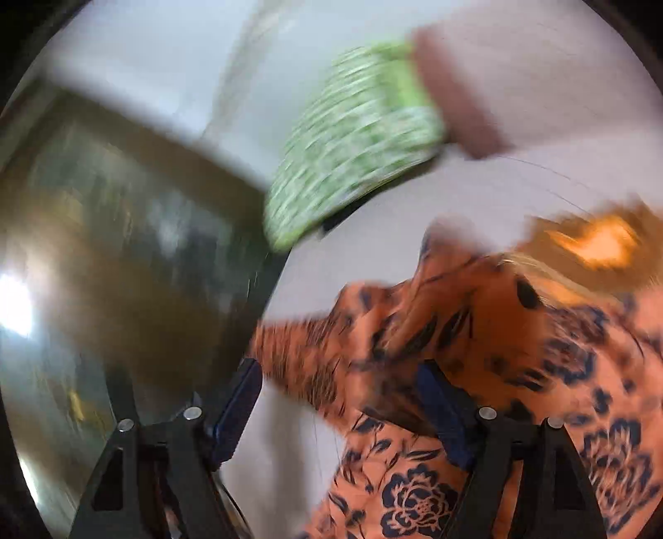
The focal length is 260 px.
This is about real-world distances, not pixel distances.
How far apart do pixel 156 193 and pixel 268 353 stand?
74.4cm

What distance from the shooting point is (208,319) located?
0.91m

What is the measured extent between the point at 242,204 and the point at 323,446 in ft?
2.98

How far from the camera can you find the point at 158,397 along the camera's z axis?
0.81m

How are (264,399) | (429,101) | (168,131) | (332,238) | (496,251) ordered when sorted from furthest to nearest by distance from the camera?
1. (168,131)
2. (332,238)
3. (264,399)
4. (429,101)
5. (496,251)

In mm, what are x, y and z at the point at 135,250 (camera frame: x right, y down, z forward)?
(-711, -139, 718)

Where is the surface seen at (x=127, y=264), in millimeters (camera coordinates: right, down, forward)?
(-743, -86, 706)

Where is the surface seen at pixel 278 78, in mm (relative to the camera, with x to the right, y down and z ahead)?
(-152, -621, 544)

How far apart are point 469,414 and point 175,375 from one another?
1.07 metres

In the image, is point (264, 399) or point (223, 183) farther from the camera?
point (223, 183)

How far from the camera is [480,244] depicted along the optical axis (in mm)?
231

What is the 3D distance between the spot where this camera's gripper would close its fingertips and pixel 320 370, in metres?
0.21

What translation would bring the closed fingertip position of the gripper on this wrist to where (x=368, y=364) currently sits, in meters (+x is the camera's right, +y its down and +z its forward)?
(0.035, 0.034, 0.095)

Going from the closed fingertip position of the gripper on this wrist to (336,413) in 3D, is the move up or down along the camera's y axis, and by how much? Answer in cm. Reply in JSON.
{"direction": "down", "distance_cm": 10.7}

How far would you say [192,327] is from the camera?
2.863 feet

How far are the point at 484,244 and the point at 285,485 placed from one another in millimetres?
383

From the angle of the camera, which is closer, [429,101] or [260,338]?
[429,101]

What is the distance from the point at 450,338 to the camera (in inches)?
6.75

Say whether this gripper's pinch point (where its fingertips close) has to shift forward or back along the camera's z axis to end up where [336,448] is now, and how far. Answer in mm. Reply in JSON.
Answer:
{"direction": "forward", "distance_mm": 109}

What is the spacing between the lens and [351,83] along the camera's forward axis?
1.038 ft

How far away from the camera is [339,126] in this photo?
350 mm

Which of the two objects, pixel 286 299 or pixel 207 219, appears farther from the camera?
pixel 207 219

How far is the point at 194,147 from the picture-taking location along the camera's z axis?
30.22 inches

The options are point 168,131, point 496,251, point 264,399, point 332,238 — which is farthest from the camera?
point 168,131

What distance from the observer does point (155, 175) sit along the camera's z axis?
70.7 centimetres

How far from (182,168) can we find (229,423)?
1.00m

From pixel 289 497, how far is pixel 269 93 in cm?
96.4
